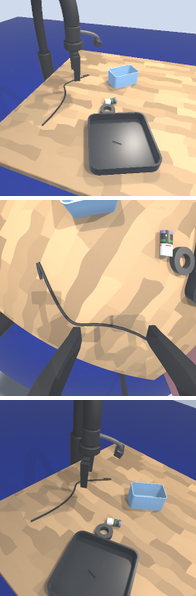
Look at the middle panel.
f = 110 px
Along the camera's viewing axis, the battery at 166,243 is 6.4in out.
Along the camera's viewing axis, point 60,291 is 9.0in out.
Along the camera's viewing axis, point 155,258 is 7.7in out.
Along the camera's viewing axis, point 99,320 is 9.9in out.
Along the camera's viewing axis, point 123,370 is 12.8in out.
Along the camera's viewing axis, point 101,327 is 10.1in out.
